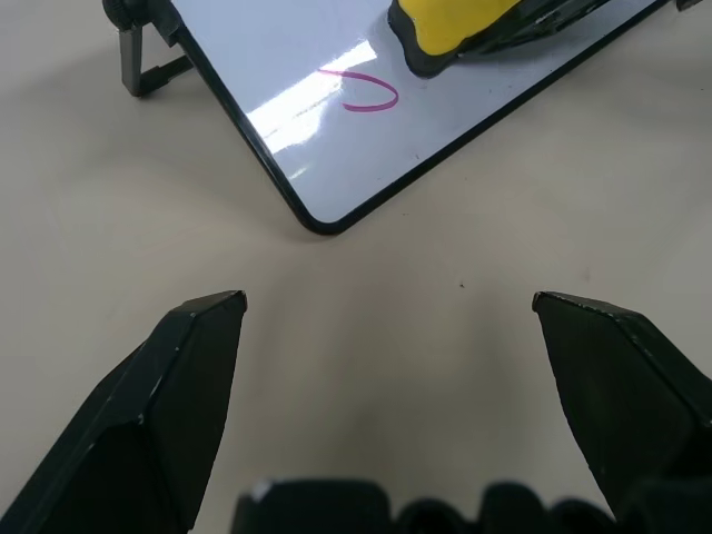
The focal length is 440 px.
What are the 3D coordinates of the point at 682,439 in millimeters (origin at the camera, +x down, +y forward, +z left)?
(24, 60, -45)

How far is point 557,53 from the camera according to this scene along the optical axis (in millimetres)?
184

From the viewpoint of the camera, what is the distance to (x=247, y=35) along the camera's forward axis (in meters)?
0.146

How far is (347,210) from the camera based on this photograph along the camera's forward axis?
155 millimetres

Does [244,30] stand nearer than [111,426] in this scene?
No

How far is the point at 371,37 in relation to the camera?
159 mm

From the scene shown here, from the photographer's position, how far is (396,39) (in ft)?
0.531

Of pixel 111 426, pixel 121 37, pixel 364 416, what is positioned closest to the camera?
pixel 111 426

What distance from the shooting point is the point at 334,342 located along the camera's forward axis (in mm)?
133

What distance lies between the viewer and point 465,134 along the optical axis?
0.171m

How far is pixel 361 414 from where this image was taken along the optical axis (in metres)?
0.113

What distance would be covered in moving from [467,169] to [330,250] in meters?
0.063

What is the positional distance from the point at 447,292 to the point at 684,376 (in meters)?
0.080

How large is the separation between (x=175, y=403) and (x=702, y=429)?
2.89 inches

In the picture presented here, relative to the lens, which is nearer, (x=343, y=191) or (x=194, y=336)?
(x=194, y=336)

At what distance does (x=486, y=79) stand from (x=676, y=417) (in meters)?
0.148

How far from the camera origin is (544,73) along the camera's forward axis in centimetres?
18.3

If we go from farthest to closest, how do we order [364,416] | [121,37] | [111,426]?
[121,37]
[364,416]
[111,426]

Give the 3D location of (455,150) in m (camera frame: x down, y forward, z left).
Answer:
(-0.046, 0.171, -0.039)

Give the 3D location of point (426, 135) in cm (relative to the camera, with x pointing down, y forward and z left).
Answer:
(-5.0, 16.5, -2.7)

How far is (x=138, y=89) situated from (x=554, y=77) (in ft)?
0.571

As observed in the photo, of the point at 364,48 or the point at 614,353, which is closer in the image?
the point at 614,353
